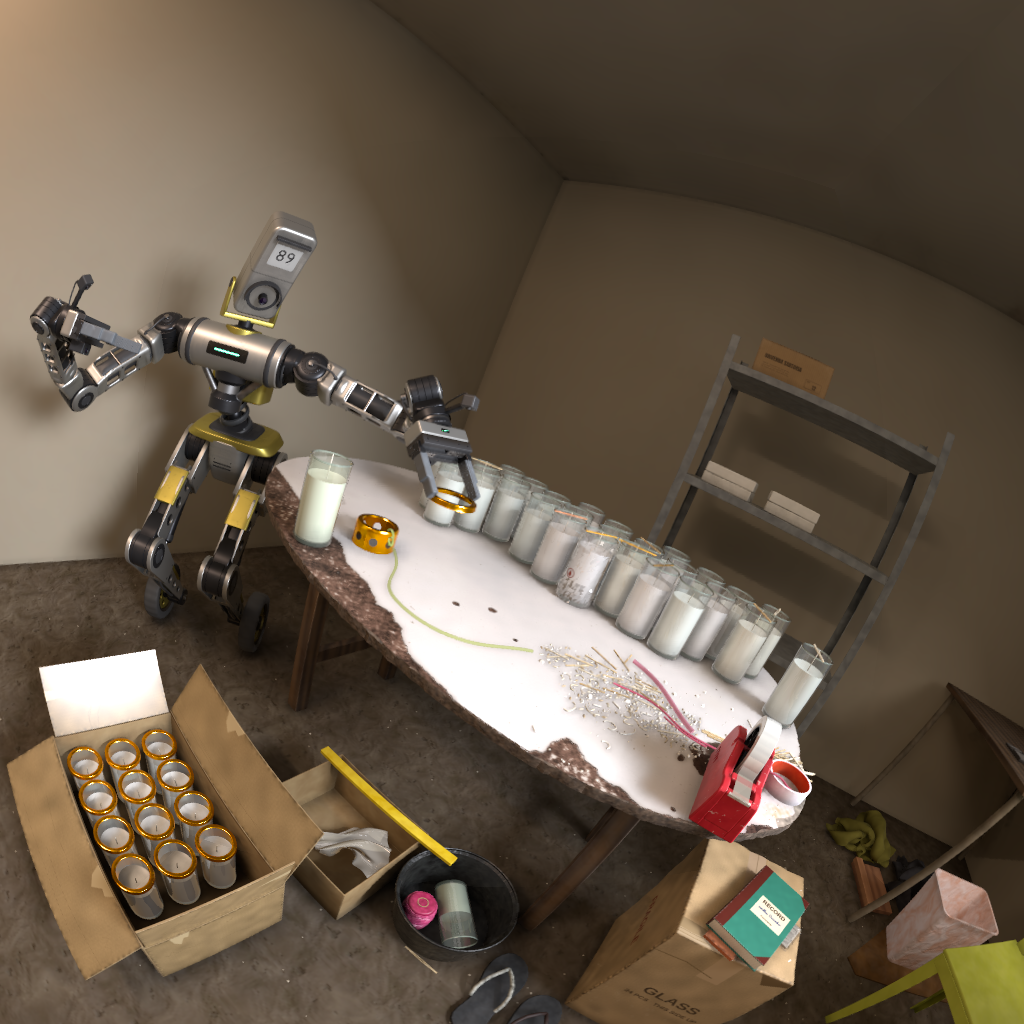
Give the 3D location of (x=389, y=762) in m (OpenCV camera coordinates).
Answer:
(-0.362, 0.740, 1.246)

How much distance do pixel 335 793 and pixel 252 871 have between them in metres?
0.378

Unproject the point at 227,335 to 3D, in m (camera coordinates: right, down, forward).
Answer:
(-0.700, -0.434, 0.977)

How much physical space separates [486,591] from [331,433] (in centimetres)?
157.7

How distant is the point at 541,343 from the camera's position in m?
2.640

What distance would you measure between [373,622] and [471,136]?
2.358 m

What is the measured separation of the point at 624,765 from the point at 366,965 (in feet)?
2.466

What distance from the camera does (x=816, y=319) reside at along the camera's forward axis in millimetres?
1836

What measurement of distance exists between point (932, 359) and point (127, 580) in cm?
355.5

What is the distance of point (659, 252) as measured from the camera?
88.12 inches

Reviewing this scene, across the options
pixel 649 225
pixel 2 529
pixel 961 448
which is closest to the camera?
pixel 2 529

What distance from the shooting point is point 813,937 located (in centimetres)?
87.4

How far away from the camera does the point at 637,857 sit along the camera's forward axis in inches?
45.81

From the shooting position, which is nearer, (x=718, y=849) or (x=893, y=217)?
(x=718, y=849)

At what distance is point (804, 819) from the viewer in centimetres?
148.1

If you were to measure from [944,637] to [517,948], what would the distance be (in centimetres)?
217.6

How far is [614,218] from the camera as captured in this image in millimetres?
2360

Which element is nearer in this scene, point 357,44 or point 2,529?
point 2,529

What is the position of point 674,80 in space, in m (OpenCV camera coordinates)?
(0.616, -1.637, 1.211)

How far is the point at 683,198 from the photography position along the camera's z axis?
7.004 ft

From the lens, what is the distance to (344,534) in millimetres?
906

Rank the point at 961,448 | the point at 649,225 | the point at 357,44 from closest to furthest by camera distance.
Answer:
the point at 357,44 < the point at 961,448 < the point at 649,225

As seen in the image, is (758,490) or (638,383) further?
(638,383)
